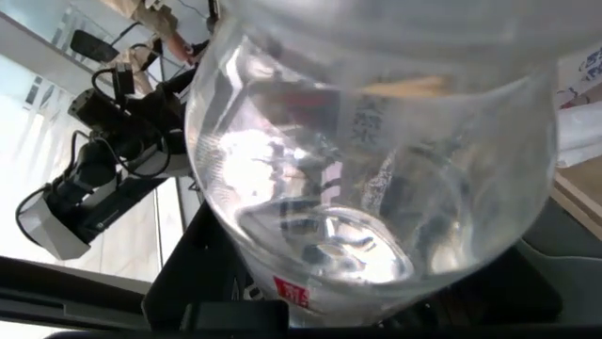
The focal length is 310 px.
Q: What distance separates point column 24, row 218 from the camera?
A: 22.9 inches.
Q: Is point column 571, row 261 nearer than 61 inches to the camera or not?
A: Yep.
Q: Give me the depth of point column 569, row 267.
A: 32.0 inches.
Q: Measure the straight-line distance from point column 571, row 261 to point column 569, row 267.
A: 0.8 inches.
